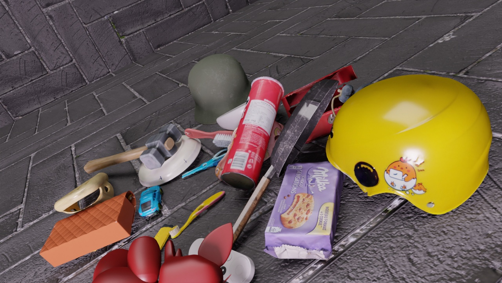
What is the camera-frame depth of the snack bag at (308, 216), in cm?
55.9
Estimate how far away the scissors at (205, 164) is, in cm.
83.3
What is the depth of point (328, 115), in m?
0.740
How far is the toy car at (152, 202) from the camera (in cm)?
78.1
